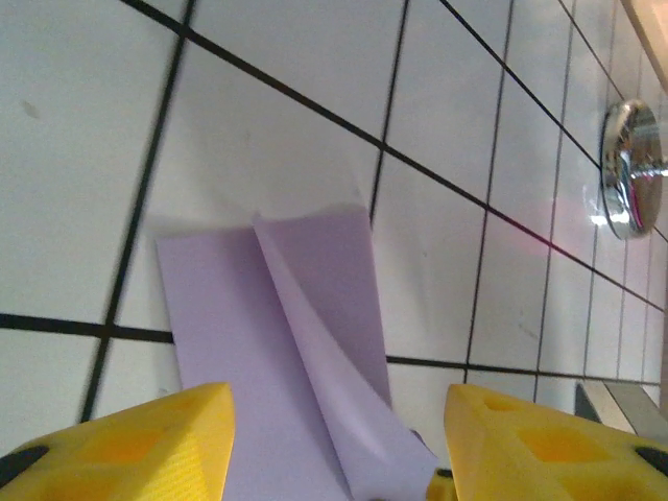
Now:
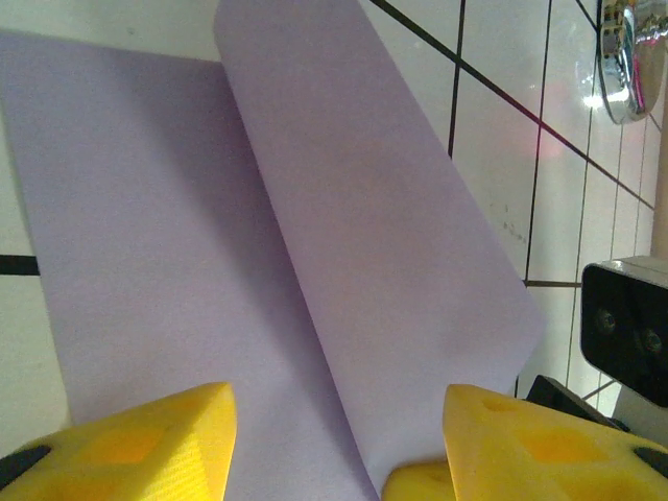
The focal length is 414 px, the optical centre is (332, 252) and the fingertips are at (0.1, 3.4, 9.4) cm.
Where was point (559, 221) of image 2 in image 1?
[568, 320]
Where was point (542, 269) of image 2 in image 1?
[551, 362]
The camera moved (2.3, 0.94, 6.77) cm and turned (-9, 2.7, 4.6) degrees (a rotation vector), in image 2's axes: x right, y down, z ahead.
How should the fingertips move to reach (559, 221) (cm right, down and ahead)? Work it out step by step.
In image 1: (568, 320)
Lens distortion: small
With the camera's turn undone = (568, 320) rotated by (9, -2.7, -4.6) degrees = (543, 236)
Shift in x = 543 - 559 = -16 px
Pixels from centre = 543 - 332 = 211 px
Depth = (focal length * move right - pixels from centre * move ahead) / shift = (414 * 2.3 - 211 * 6.77) / (-16) = (952.2 - 1428.47) / (-16) = -476.27 / (-16) = 29.8 cm
Right of the camera ≈ 16.5 cm
Down from the camera ≈ -2.3 cm
Offset = (right, down, depth) - fingertips = (16.5, -2.3, 29.8) - (0.1, 3.4, 9.4) = (16.4, -5.7, 20.4) cm
Would closing now pinch that exact spot? no
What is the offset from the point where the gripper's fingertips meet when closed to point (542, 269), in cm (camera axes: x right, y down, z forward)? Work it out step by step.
In image 1: (551, 362)
Lens distortion: small, but the shift is too small to rely on once the turn is undone
Estimated depth ≈ 27.3 cm
Right of the camera ≈ 14.0 cm
Down from the camera ≈ 1.1 cm
Offset = (right, down, depth) - fingertips = (14.0, 1.1, 27.3) - (0.1, 3.4, 9.4) = (13.9, -2.3, 17.9) cm
Would closing now pinch that exact spot? no
